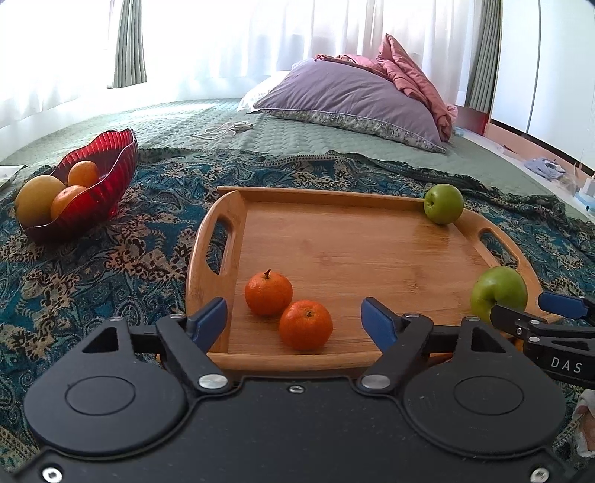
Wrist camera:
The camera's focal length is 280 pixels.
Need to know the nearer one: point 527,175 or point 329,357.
point 329,357

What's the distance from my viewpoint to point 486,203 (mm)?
471mm

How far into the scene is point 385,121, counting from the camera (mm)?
814mm

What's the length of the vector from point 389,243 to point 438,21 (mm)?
1734mm

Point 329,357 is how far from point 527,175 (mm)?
1059mm

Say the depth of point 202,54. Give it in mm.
1288mm

